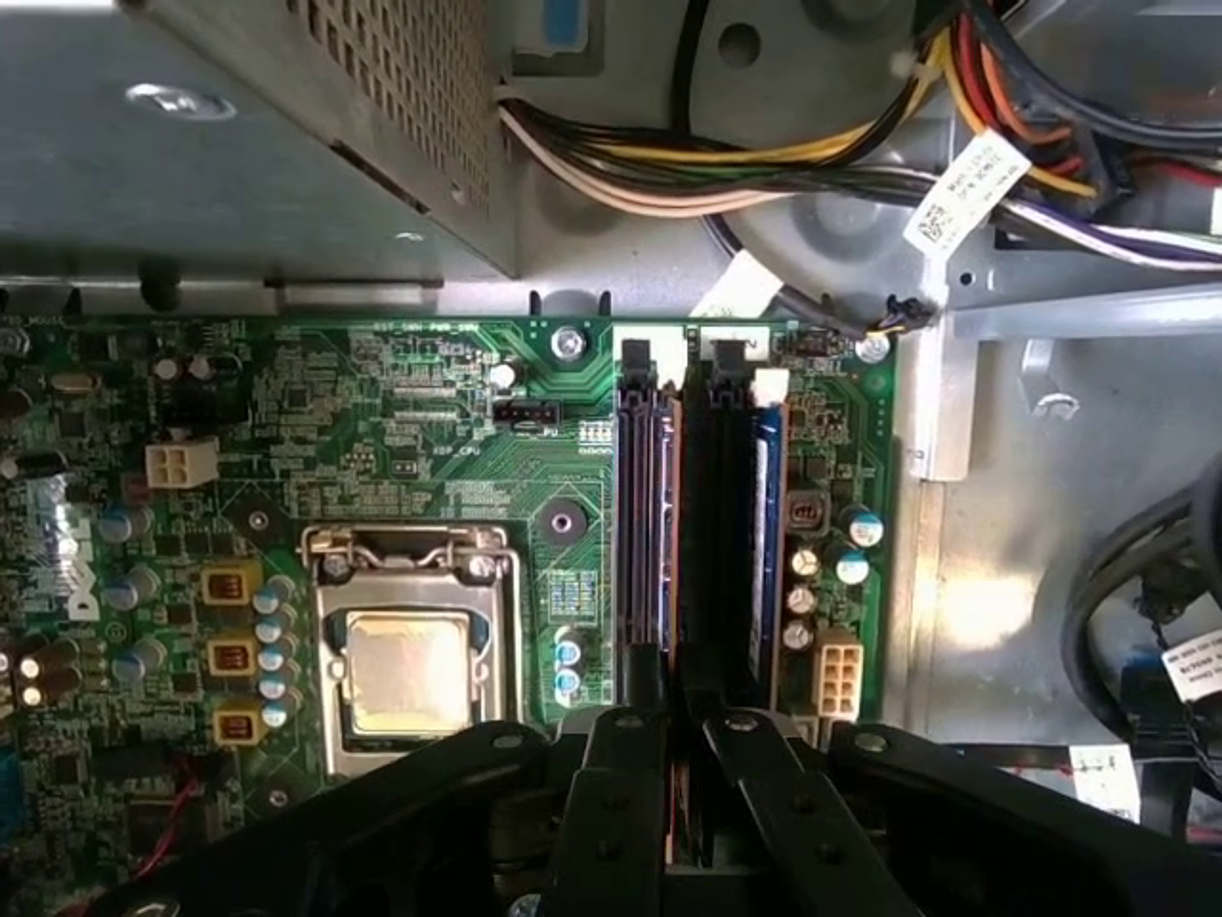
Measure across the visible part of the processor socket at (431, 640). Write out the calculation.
True size ≈ 5.0 cm
Endpoints: (319, 653), (520, 630)
Apparent size = √((520 − 319)² + (653 − 630)²) = 202 px
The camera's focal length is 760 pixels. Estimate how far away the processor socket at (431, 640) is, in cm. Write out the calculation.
Depth = focal length × true size ÷ apparent size = 760 × 5.0 ÷ 202 = 18.8 cm
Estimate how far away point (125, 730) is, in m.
0.195
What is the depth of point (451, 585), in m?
0.186
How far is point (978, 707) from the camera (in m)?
0.214
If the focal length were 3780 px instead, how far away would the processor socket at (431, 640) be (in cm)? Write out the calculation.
Depth = focal length × true size ÷ apparent size = 3780 × 5.0 ÷ 202 = 93.6 cm
